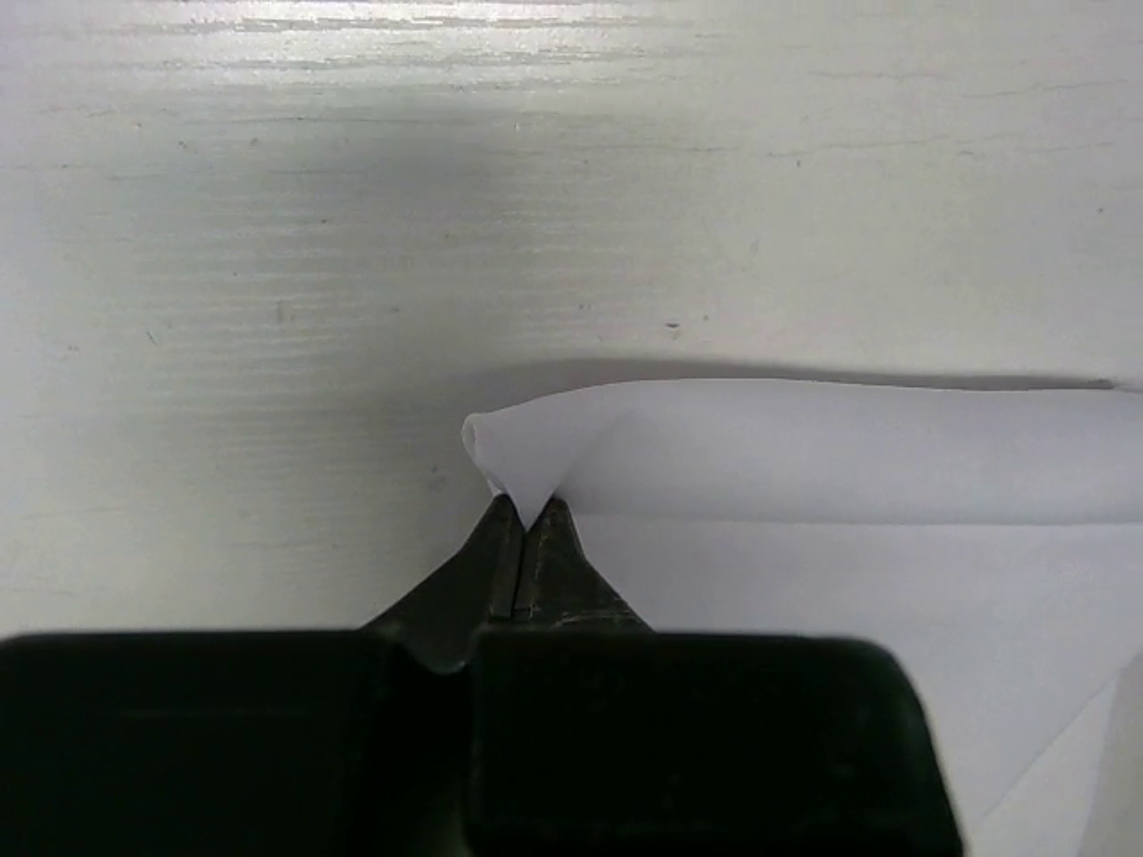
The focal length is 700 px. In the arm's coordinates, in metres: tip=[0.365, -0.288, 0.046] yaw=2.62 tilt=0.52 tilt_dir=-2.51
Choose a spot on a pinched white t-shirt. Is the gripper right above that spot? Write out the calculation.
Pinched white t-shirt: at (804, 465)
Going straight down, the gripper lands at: (513, 462)
Offset right in the image: about 0.076 m
Offset up in the image: about -0.005 m
Image right, in the arm's axes = (cos(yaw), sin(yaw)) = (cos(2.62), sin(2.62)) = (-0.867, 0.498)
Image up, in the arm's axes = (-sin(yaw), cos(yaw)) = (-0.498, -0.867)
Move = offset right * image right + offset up * image up = 0.076 * (-0.867, 0.498) + (-0.005) * (-0.498, -0.867) = (-0.063, 0.042) m
New position = tip + move = (0.365, -0.288) + (-0.063, 0.042) = (0.302, -0.246) m
Distance to move = sqrt((-0.063)^2 + 0.042^2) = 0.076 m
Lined up (within 0.02 m)? 0.076 >= 0.02, so no
